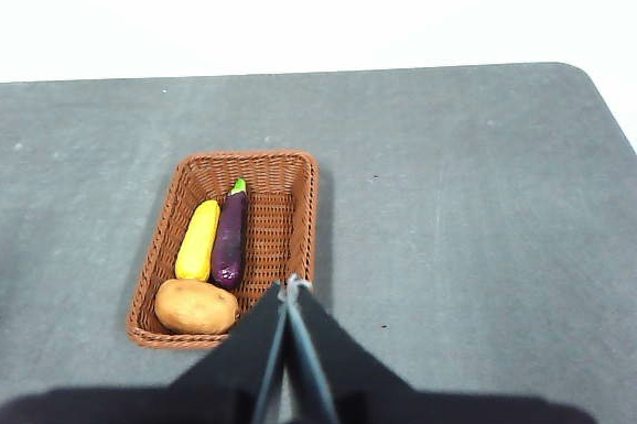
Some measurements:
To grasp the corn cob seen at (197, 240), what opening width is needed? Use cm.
Close to 3.7 centimeters.
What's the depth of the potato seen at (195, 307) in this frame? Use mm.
That's 513 millimeters.
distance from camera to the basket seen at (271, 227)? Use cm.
65.5 centimeters.
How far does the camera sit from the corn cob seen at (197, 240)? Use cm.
Roughly 58.7 centimeters.
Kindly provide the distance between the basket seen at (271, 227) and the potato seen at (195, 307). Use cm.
~17.6 centimeters
